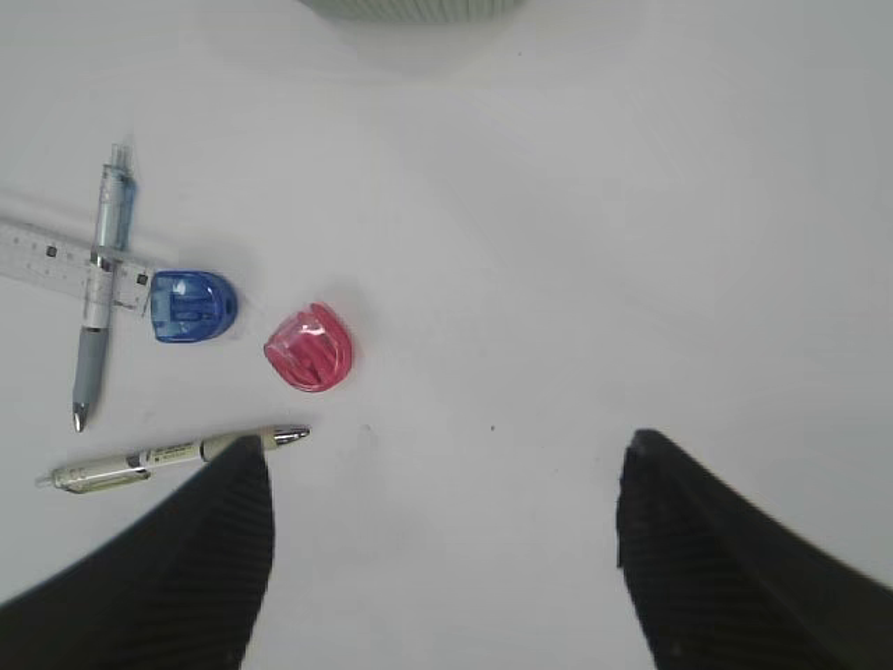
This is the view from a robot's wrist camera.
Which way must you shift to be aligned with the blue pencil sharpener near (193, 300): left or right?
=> left
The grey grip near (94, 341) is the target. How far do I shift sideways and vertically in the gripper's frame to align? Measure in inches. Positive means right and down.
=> -6.9, 3.5
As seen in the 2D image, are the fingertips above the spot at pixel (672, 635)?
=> yes
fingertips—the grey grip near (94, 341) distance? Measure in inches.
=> 11.7
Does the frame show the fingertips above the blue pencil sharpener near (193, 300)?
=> no
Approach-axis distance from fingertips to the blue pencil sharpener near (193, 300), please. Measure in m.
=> 0.217
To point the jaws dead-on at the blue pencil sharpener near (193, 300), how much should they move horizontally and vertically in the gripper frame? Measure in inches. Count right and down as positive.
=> -4.7, 2.6
